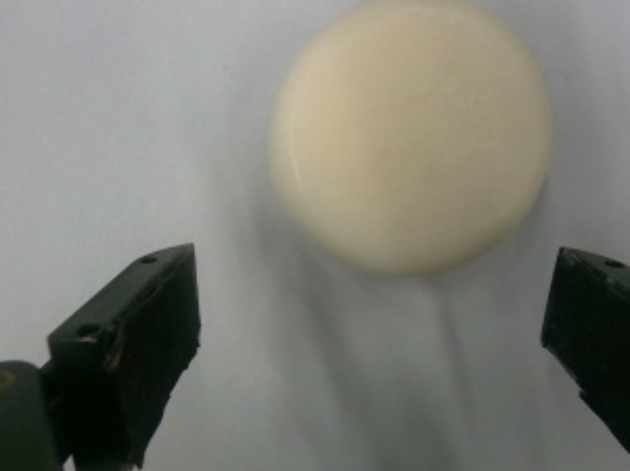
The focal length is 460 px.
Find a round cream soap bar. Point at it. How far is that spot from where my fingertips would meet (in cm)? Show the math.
Where the fingertips would meet: at (361, 277), depth ≈ 11.2 cm
Round cream soap bar: at (411, 130), depth ≈ 9.7 cm
Ahead = object depth - fingertip depth = 9.7 - 11.2 = -1.5 cm
Right of the fingertips ≈ 0.9 cm
Down from the fingertips ≈ -3.2 cm
Total distance = sqrt(ahead^2 + right^2 + down^2) = sqrt((-1.5)^2 + 0.9^2 + (-3.2)^2) = 3.6 cm
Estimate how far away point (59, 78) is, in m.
0.130
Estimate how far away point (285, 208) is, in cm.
13.7
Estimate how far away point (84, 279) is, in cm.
13.7
